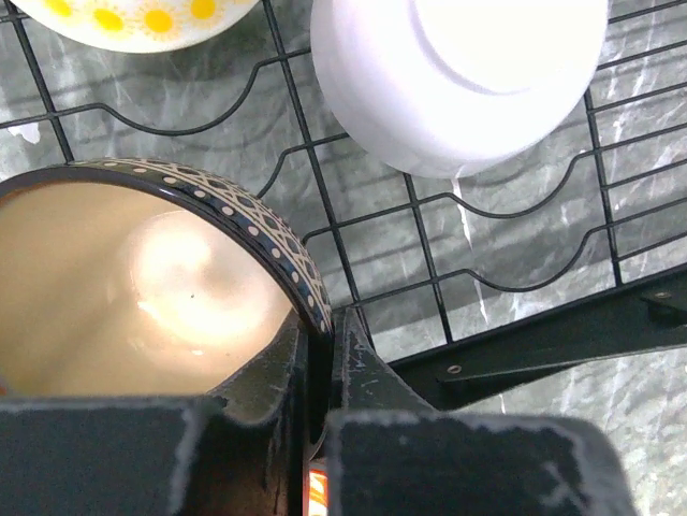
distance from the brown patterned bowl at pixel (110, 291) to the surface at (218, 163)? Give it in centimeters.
7.9 centimetres.
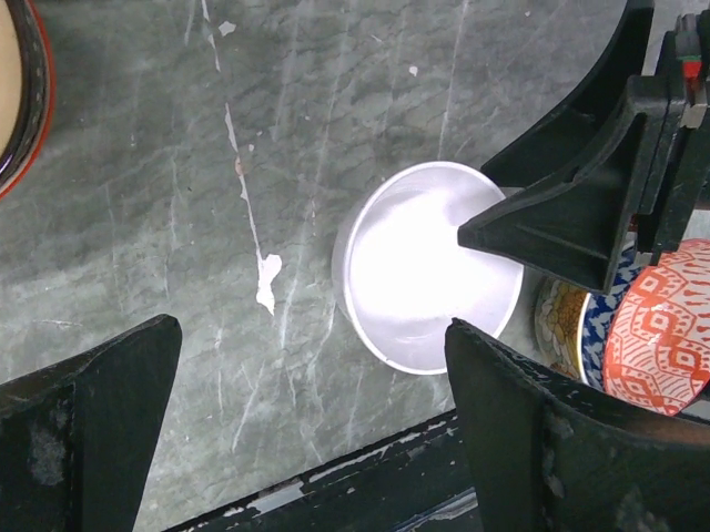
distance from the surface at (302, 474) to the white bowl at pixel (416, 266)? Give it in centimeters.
14.5 centimetres.
